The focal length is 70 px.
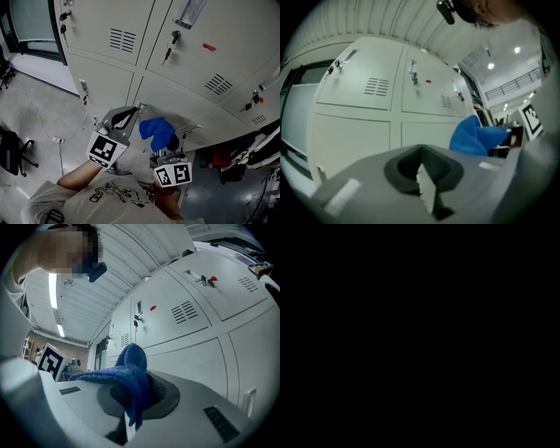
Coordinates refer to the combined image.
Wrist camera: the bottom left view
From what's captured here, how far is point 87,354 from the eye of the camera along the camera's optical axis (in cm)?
308.1

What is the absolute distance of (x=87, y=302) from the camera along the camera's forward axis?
4.869 ft

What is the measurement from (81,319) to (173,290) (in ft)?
9.451

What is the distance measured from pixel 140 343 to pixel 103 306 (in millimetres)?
2020

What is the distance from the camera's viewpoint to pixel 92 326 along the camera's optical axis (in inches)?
91.69

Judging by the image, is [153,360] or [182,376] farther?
[153,360]

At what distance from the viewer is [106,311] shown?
1.883m

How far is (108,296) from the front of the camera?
4.809ft

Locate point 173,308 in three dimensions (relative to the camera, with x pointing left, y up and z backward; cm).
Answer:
(-11.1, 9.0, -20.2)

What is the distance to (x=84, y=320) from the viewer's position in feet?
6.526

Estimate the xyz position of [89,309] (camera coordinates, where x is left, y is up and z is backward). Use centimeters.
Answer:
(159.0, 80.4, -169.3)

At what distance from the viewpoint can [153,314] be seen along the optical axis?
256 mm

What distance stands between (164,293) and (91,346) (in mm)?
3940

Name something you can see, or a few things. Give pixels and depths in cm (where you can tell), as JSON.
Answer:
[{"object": "lockers", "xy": [197, 329], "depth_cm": 13.8}, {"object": "cloth", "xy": [131, 375]}]

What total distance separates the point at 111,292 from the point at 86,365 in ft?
12.385

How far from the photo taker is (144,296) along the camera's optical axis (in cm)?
33.8

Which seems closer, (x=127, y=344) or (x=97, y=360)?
(x=127, y=344)
